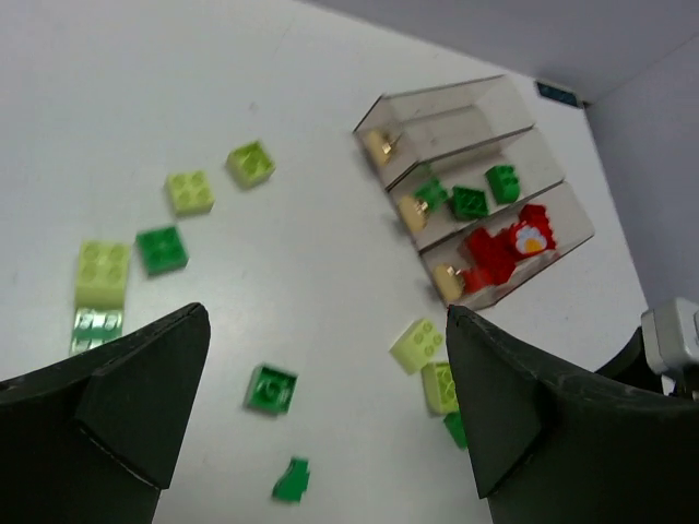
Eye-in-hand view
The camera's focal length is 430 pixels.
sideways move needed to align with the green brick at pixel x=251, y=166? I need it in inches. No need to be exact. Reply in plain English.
3 in left to line up with the green brick at pixel x=251, y=166.
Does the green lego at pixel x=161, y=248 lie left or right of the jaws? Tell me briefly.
From what I can see, left.
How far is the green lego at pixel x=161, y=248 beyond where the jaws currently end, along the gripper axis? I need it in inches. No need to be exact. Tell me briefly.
The green lego at pixel x=161, y=248: 6 in.
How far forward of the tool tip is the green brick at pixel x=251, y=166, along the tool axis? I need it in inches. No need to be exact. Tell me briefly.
Roughly 9 in ahead of the tips.
